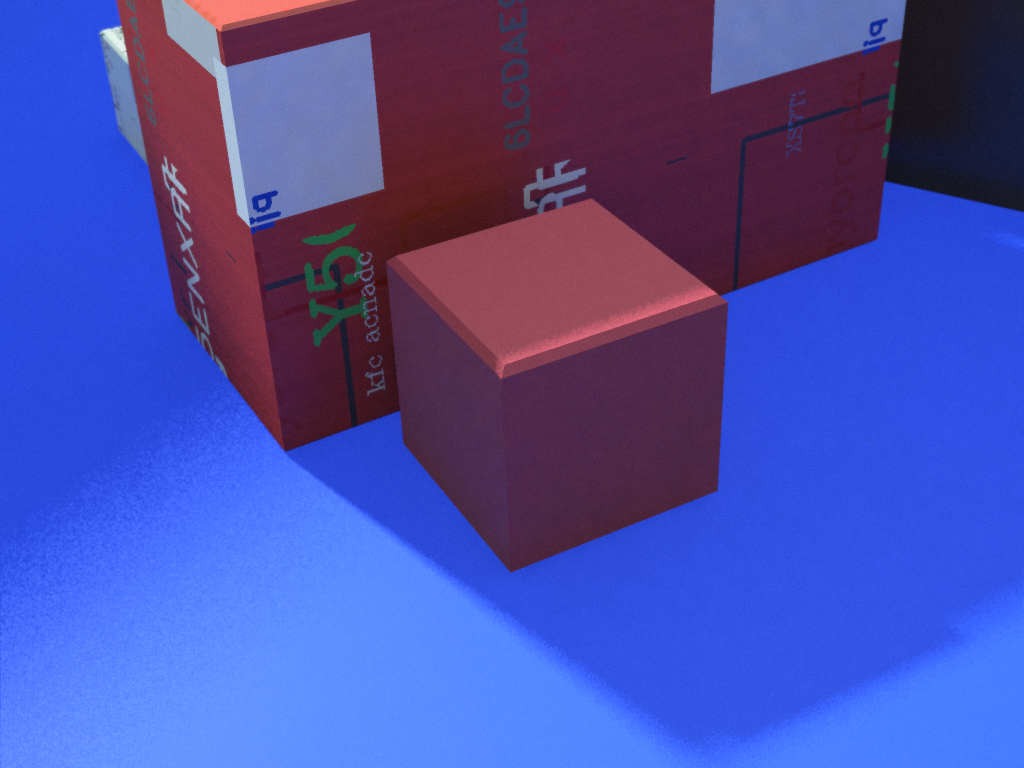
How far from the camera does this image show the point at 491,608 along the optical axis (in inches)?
10.49

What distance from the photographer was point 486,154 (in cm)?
29.6

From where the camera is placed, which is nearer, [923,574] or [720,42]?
[923,574]

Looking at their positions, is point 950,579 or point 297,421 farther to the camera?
point 297,421

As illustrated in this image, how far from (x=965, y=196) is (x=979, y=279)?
0.041 metres

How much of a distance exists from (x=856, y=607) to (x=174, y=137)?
0.162 m

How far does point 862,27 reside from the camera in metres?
0.332

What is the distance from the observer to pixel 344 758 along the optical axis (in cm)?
23.9

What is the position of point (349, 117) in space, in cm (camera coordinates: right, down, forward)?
(-3.0, -4.9, 27.6)

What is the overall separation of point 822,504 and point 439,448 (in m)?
0.074

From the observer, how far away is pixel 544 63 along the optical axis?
0.958ft

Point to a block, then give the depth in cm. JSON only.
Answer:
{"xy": [558, 378], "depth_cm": 25.4}

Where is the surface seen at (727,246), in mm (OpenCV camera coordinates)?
(50, -32, 343)

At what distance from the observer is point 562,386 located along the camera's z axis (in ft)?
0.837

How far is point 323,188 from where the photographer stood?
0.280 metres

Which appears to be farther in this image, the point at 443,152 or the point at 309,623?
the point at 443,152

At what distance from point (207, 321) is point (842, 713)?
0.532 feet

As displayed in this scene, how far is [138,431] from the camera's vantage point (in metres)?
0.315
